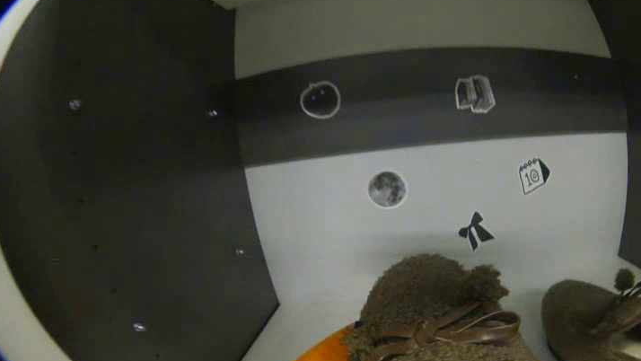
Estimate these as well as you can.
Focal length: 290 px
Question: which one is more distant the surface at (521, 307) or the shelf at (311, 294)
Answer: The shelf at (311, 294).

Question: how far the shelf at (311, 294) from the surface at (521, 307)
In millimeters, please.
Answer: 258 mm.

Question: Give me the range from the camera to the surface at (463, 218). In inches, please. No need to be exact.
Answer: 11 in.

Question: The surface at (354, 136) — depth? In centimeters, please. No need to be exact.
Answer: 30 cm.

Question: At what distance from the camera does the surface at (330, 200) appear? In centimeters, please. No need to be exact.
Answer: 31 cm.

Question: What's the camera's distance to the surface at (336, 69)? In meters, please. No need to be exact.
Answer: 0.29 m.

